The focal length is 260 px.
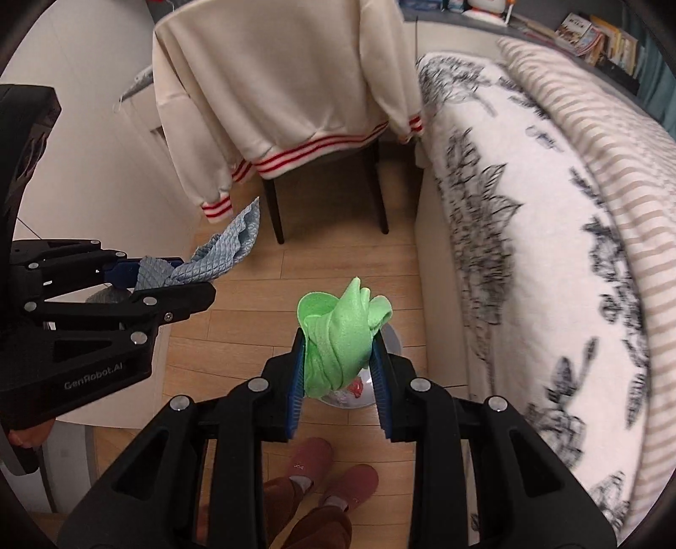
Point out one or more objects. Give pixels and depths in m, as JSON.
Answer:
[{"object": "green cloth", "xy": [338, 334], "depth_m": 0.103}]

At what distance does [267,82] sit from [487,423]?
503mm

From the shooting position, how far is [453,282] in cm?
46.0

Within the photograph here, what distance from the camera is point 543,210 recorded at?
8.28 inches

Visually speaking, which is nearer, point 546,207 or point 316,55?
point 546,207

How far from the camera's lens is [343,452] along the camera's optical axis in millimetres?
649

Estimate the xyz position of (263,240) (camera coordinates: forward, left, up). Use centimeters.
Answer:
(102.7, 30.1, 13.0)

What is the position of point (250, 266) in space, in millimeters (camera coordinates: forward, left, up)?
(982, 341, 21)

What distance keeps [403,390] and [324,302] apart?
0.186ft

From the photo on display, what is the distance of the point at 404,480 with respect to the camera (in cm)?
57.9

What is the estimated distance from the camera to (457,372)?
0.432 metres

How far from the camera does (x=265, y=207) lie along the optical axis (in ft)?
3.628

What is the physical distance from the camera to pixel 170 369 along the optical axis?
0.832 meters

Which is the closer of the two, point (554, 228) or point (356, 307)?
point (356, 307)

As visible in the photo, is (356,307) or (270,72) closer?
(356,307)

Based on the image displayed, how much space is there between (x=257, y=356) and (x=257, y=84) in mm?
784

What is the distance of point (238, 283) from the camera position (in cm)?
95.6

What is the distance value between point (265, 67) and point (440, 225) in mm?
478
